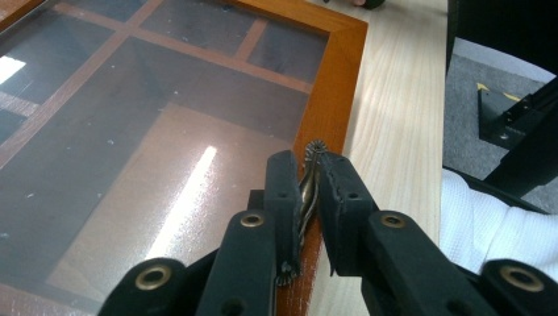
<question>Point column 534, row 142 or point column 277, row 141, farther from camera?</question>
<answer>point column 534, row 142</answer>
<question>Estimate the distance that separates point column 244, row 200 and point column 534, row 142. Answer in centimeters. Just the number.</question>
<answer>41.2</answer>
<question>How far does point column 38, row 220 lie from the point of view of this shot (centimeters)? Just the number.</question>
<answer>13.2</answer>
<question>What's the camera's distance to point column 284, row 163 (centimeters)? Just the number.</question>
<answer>10.2</answer>
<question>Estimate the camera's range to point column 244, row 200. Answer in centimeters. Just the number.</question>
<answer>16.6</answer>
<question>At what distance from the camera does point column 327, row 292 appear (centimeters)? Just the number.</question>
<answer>15.2</answer>
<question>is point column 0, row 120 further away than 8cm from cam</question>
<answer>Yes.</answer>
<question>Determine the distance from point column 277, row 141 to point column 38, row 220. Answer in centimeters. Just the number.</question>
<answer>12.9</answer>
